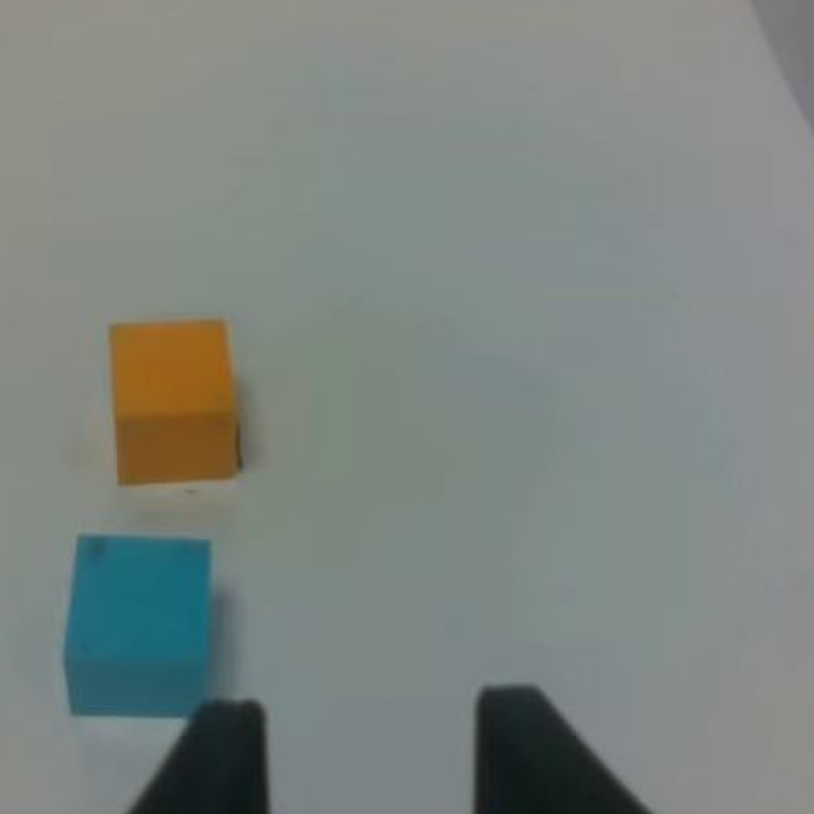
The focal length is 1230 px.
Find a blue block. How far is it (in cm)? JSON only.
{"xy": [138, 614], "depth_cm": 35.9}
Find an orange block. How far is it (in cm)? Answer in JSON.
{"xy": [175, 390], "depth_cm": 40.7}
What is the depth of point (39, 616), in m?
0.40
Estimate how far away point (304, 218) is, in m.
0.52
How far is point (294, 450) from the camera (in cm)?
44.5
